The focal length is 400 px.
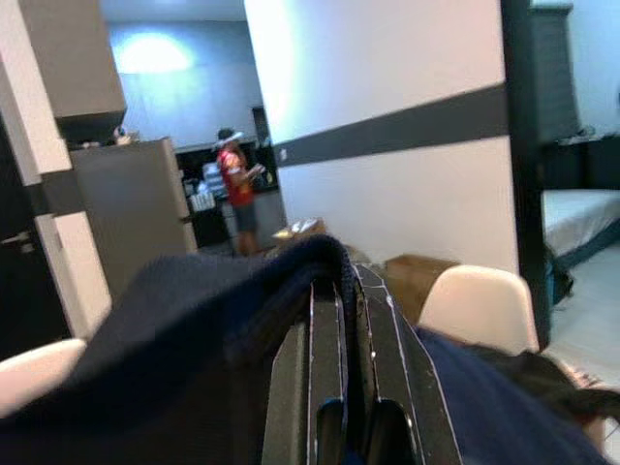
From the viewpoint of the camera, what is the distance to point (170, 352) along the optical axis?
99 millimetres

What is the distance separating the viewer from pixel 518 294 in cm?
75.3

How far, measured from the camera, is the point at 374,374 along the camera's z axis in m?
0.066

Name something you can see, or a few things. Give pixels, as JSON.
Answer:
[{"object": "tall grey fridge", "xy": [121, 212]}, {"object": "person", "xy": [235, 189]}]

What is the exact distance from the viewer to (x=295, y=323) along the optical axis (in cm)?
8.2

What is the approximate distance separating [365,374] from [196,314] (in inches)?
1.93

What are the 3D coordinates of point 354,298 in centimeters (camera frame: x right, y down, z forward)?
(0.8, 1.4, 8.3)

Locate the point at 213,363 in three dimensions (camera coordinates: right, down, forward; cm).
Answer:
(-2.6, 3.4, 10.0)

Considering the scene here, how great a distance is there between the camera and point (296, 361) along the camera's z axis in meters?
0.071

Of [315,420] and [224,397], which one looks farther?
[224,397]

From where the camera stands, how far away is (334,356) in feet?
0.228

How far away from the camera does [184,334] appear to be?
99 millimetres

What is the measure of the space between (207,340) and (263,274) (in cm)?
2.3

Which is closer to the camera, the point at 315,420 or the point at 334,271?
the point at 315,420

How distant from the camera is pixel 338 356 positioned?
0.069 meters
